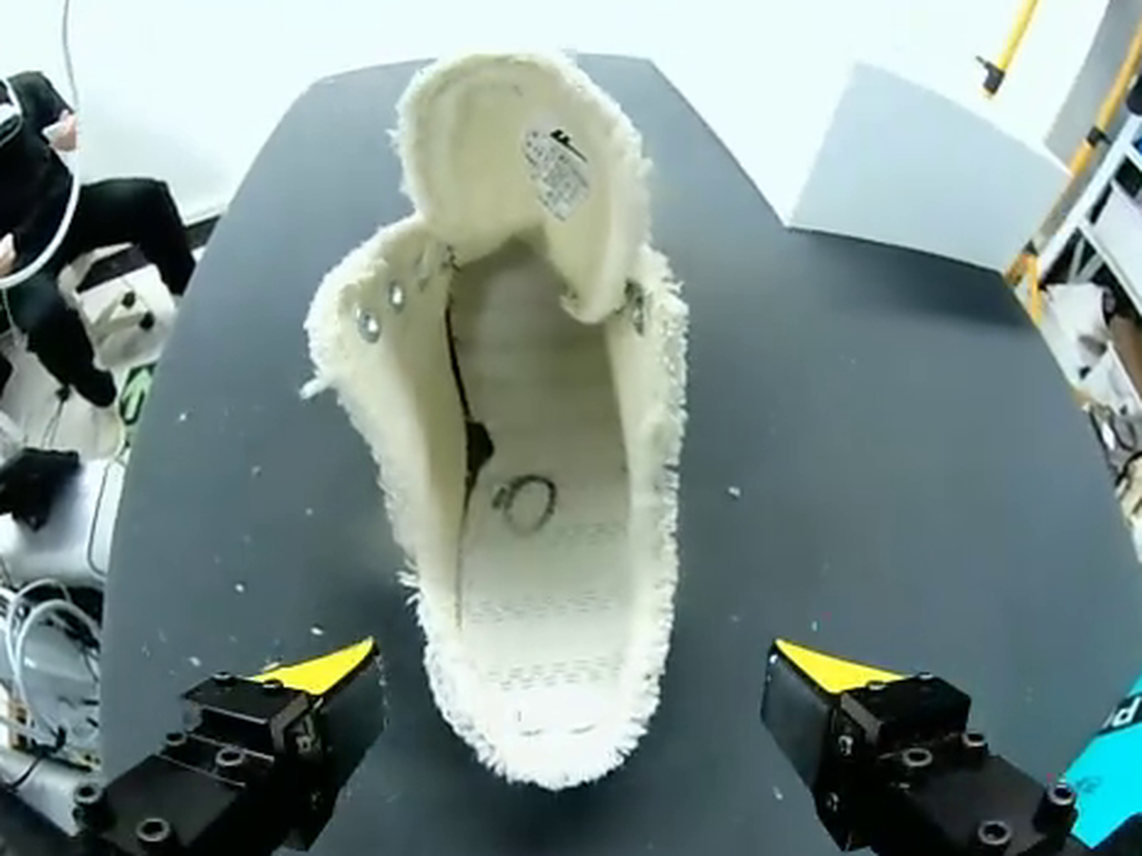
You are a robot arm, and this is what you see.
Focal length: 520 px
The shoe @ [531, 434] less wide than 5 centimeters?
Nope
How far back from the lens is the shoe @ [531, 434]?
0.205 meters
